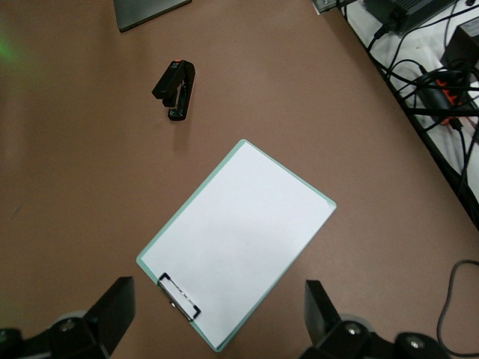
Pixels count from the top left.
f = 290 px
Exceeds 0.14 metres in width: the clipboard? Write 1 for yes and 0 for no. 1
